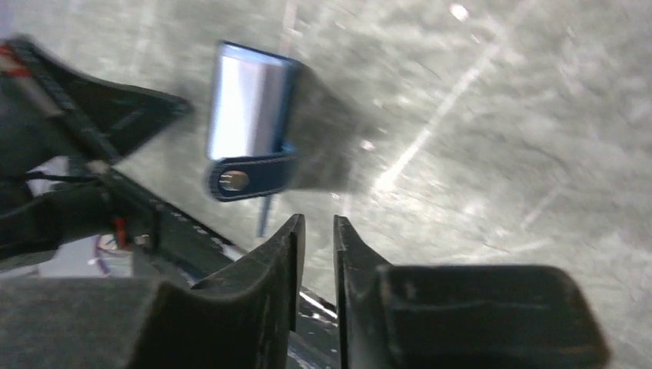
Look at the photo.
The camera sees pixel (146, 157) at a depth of 37.1 centimetres.
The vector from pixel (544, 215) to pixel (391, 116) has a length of 10.5 centimetres.
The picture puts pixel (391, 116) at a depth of 21.7 centimetres.
